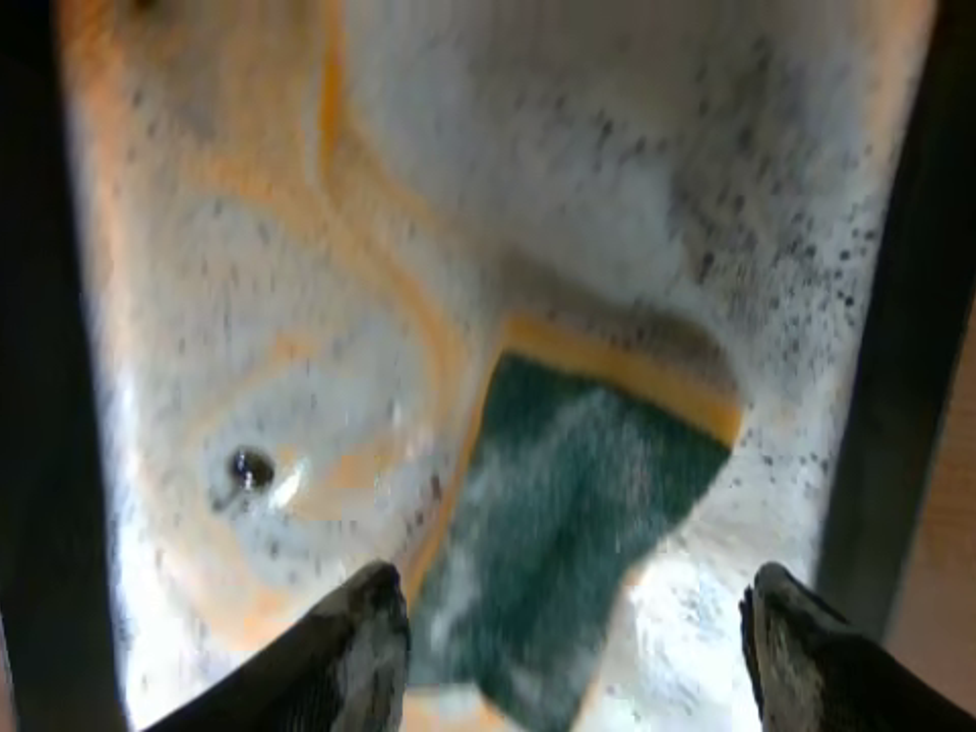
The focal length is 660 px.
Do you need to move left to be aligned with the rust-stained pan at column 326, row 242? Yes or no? Yes
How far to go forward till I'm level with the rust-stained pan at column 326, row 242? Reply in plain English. Along the tool axis, the rust-stained pan at column 326, row 242 sits beyond the tool tip by 6.9cm.
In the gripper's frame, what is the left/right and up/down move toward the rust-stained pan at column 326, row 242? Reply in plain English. To line the gripper up with the rust-stained pan at column 326, row 242 in its own frame, it should move 5.3cm to the left and 3.4cm up.
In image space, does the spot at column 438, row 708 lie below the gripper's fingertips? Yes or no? Yes.
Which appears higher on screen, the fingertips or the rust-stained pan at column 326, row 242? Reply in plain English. The rust-stained pan at column 326, row 242 is higher in the image.
